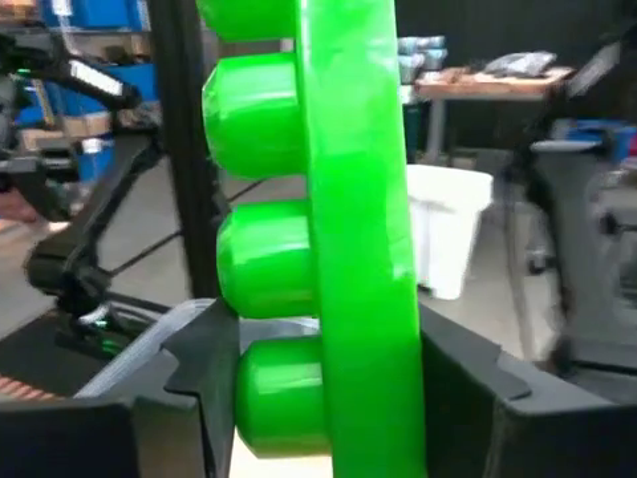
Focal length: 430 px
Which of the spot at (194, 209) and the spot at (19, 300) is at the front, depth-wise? spot at (194, 209)
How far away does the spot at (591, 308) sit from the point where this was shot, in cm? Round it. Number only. 39
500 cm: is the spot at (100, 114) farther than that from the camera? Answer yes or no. No
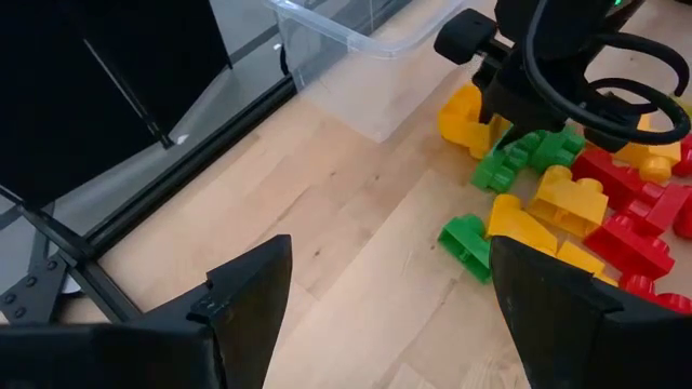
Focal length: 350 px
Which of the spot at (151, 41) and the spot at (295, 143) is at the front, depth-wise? spot at (295, 143)
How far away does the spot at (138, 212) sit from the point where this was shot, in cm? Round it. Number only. 38
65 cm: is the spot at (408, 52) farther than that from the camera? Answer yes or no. No
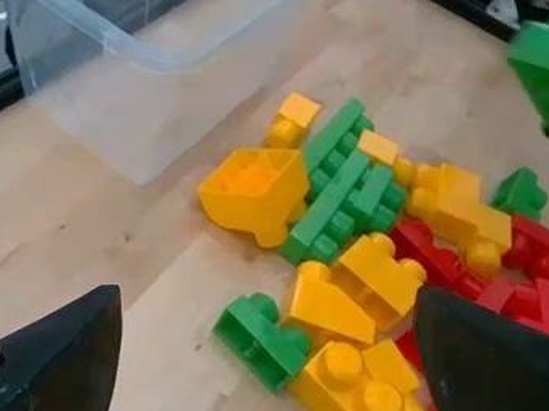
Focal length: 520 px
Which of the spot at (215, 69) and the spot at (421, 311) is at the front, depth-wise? spot at (421, 311)
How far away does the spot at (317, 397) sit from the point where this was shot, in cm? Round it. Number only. 34
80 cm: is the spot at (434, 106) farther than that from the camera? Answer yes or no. No
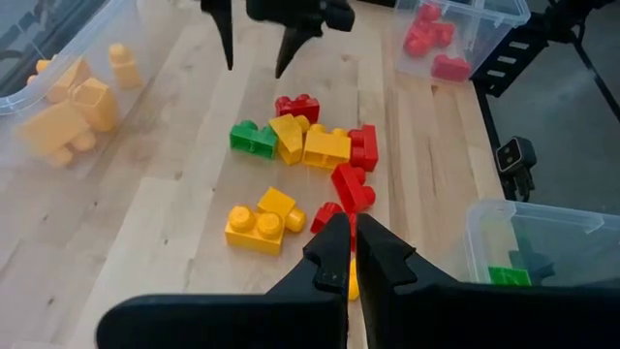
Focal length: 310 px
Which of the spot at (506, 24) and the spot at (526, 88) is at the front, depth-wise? spot at (506, 24)
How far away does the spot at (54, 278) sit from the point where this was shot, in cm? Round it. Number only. 33
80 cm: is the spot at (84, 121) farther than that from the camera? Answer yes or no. No
